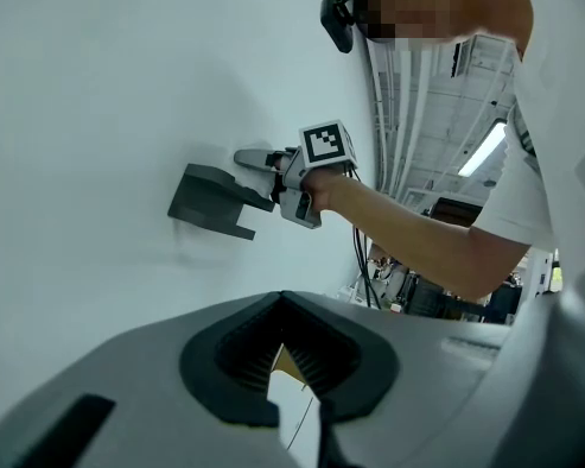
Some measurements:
Q1. Find the distance between the spot at (423, 209) and the holder near (210, 201).
A1. about 508.9 centimeters

Q2. Depth ordering question: the holder near (210, 201) in front of the spot at (196, 99) relative to the camera? True or false?
A2. false

Q3. Need the farther of the spot at (394, 63) and the spot at (204, 318) from the camera.
A3. the spot at (394, 63)

Q4. Depth of the spot at (150, 84) from the viewer?
A4. about 15.0 centimeters

Q5. Depth estimate for the spot at (423, 209), please.
A5. about 402.8 centimeters

Q6. What depth would a depth sensor at the camera report for the spot at (214, 84)?
A6. about 23.3 centimeters

Q7. Compute the norm of the vector from the spot at (394, 63) to the spot at (214, 84).
A7. about 176.3 centimeters

Q8. Now find how far the spot at (196, 99) is from the spot at (204, 318).
A8. about 32.1 centimeters

